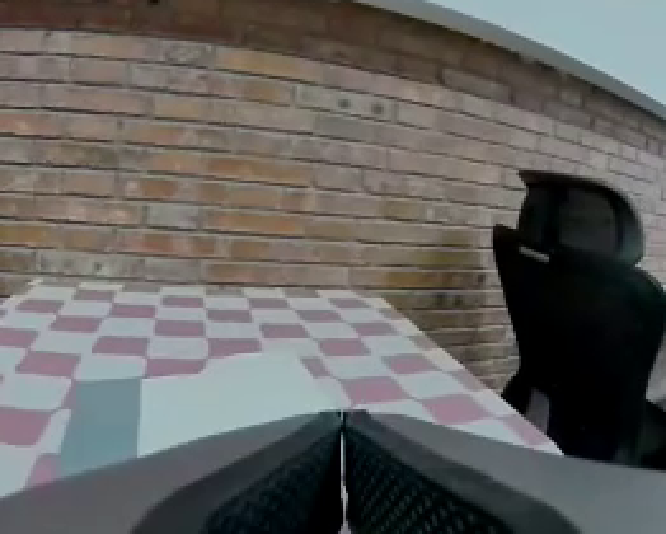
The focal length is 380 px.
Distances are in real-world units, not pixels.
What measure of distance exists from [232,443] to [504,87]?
1.117 metres

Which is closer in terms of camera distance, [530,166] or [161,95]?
[161,95]

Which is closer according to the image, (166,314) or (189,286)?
(166,314)

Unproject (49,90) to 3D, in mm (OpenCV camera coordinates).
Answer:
(-592, -353, 641)

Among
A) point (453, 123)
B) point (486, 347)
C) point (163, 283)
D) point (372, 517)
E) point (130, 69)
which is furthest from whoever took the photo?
point (486, 347)

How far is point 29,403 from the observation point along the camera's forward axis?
14.86 inches

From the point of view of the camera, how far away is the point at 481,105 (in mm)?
930

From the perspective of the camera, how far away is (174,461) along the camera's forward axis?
0.084 metres

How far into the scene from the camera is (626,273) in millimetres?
552

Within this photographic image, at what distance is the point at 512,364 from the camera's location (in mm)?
1211

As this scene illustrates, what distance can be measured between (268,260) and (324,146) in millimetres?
293

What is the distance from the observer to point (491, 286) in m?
1.093

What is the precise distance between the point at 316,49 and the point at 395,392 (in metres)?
0.719

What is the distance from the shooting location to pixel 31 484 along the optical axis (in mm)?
276

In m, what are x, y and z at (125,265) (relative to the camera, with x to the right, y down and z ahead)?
(-0.452, 0.003, 0.786)

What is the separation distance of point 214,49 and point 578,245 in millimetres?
847

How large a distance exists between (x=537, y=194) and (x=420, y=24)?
50.6 cm

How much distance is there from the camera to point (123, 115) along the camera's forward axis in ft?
2.306

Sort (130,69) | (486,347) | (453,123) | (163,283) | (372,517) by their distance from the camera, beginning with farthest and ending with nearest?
1. (486,347)
2. (453,123)
3. (163,283)
4. (130,69)
5. (372,517)

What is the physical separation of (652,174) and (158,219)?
5.636 feet

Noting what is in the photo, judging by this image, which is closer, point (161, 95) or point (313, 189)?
point (161, 95)

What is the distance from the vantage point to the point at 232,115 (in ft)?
2.519

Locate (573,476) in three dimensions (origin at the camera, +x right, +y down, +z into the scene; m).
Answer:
(0.047, 0.043, 0.065)
